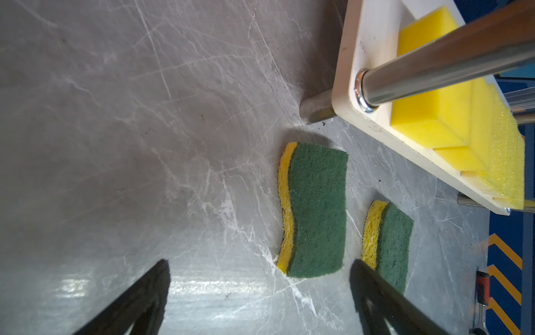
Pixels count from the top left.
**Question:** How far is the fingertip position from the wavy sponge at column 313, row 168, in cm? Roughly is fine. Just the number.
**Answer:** 10

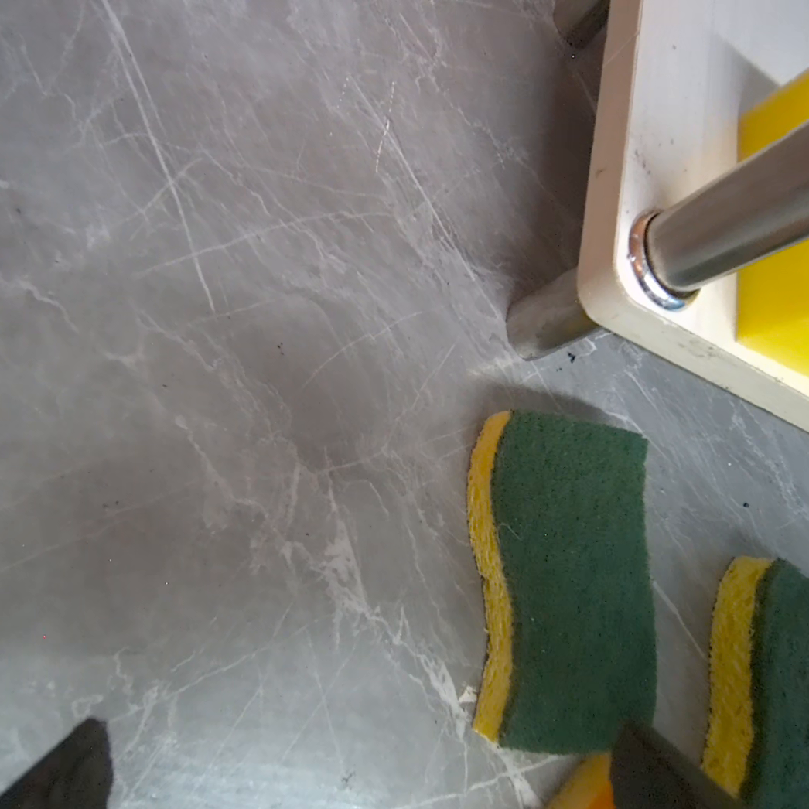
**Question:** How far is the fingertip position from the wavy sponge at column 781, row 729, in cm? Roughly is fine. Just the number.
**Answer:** 23

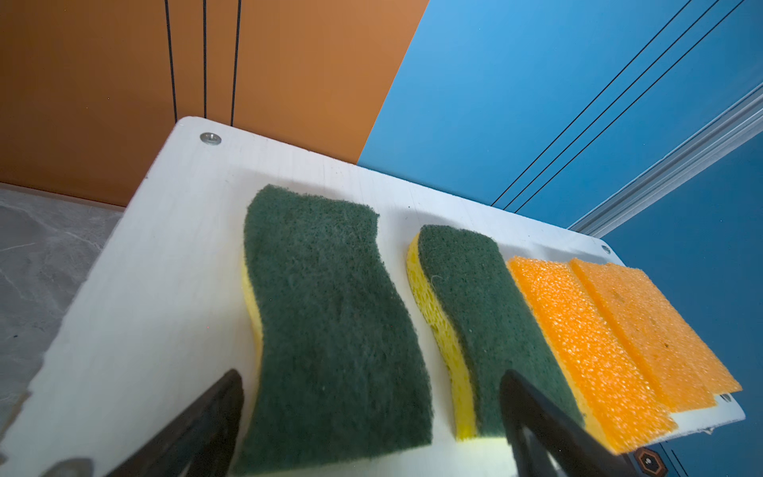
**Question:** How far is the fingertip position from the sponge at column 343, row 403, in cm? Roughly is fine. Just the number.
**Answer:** 1

